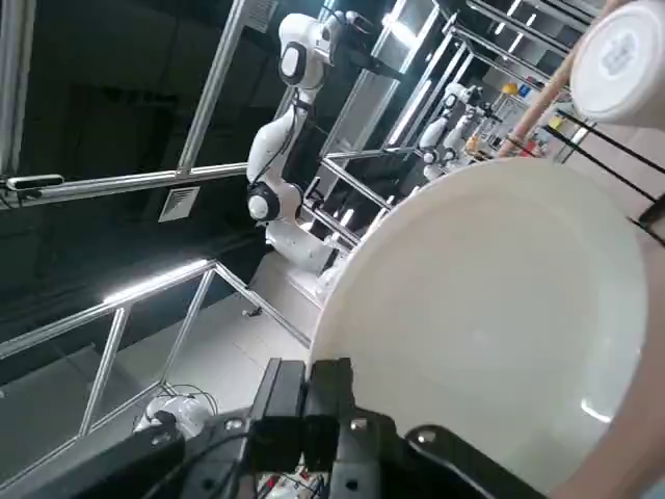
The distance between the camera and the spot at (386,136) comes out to 5.69 metres.
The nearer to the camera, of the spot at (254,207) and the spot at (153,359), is the spot at (254,207).
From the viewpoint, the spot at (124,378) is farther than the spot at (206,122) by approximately 3.06 metres.
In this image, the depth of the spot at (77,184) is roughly 1.18 metres.
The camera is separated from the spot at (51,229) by 3.37 metres.
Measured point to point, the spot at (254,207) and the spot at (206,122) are 0.49 metres apart.
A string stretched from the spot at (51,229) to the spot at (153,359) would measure 2.08 metres.
